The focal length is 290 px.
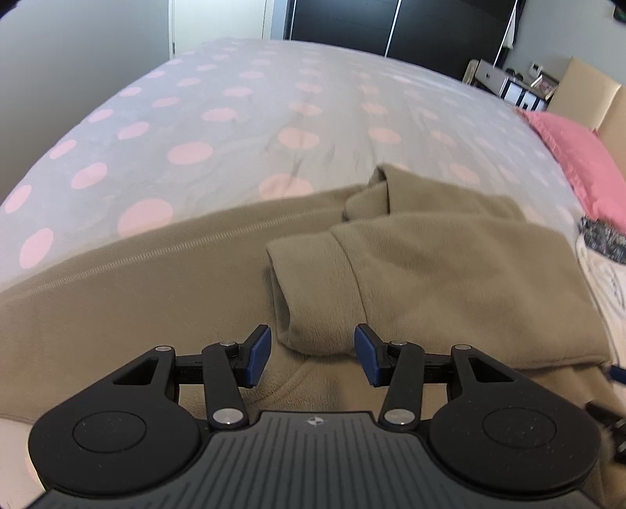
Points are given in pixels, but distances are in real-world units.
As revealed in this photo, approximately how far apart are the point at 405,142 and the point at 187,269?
485mm

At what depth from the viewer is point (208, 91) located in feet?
1.921

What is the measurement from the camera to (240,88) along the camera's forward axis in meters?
0.606

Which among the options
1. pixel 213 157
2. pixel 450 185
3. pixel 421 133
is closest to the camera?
pixel 450 185

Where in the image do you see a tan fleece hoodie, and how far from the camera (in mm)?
(117, 313), 222 mm

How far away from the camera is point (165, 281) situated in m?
0.250

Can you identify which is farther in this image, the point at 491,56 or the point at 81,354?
the point at 491,56

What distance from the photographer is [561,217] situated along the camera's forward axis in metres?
0.521

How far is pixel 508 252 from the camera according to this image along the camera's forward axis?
0.273 metres

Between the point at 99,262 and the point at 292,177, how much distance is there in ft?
0.901

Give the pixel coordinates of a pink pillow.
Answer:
(579,156)

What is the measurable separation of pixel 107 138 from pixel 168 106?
16.0 centimetres

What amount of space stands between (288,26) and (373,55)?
1119 mm

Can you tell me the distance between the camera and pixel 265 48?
916 millimetres

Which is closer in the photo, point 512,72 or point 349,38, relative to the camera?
point 512,72

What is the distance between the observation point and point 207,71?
2.260ft

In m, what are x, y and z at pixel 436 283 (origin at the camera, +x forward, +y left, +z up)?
(0.232, -0.101, -0.018)

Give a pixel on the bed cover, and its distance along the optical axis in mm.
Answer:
[274,98], 584 mm

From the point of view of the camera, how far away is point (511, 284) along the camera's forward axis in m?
0.254

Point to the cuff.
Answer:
(301, 297)

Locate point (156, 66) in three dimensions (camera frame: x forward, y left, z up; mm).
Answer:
(1627, 1226, 1499)
